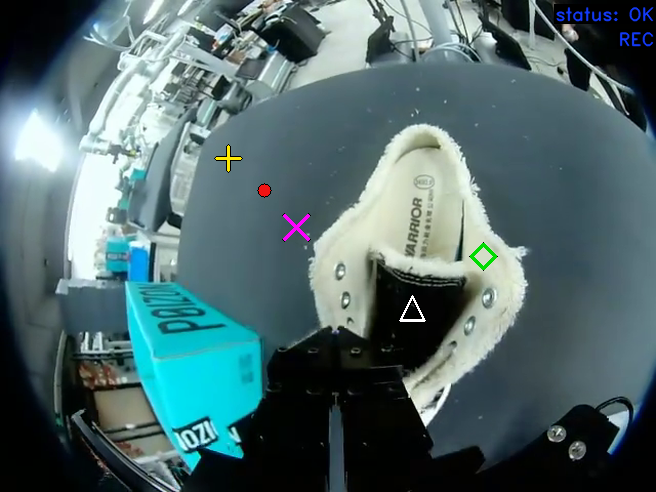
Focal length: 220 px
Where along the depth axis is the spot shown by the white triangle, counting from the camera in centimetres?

10.0

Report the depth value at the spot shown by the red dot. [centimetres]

29.1

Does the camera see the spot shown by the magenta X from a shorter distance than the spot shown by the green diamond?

No.

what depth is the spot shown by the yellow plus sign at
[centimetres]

37.2

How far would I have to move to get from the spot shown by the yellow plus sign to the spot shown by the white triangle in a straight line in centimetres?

43.1

